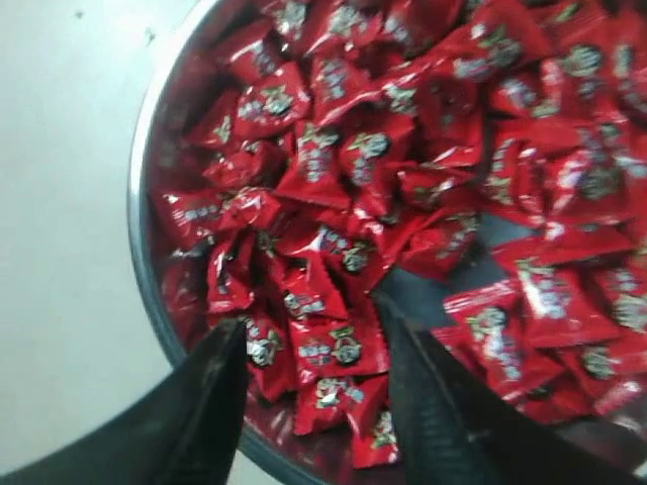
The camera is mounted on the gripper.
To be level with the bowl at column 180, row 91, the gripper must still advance 0.12 meters.
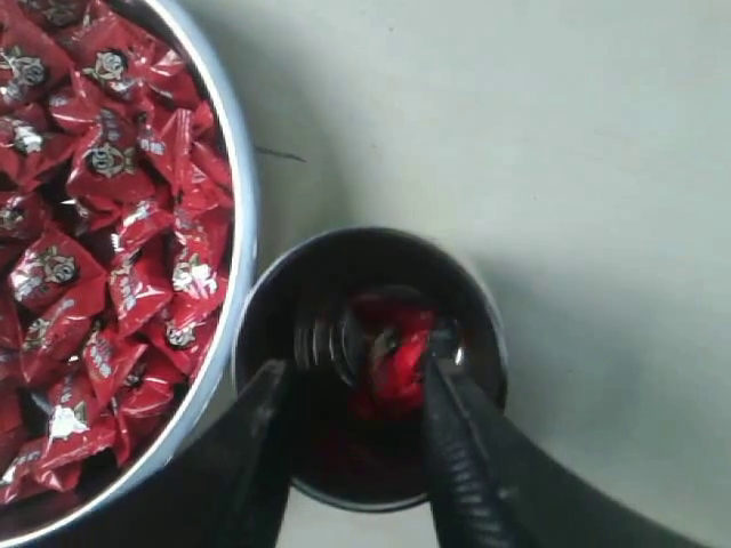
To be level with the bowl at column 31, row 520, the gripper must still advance 0.05 meters.
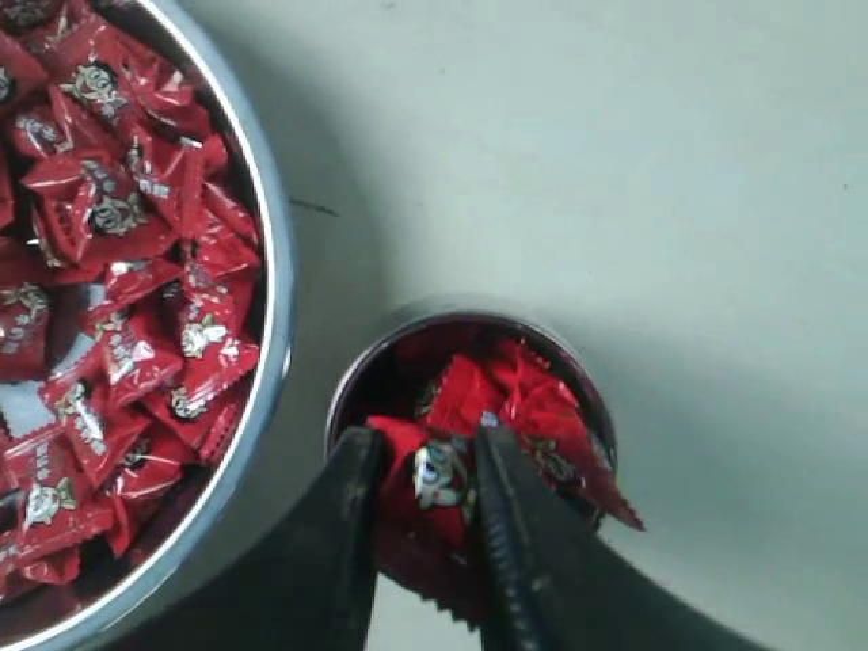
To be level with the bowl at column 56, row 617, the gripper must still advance 0.05 meters.
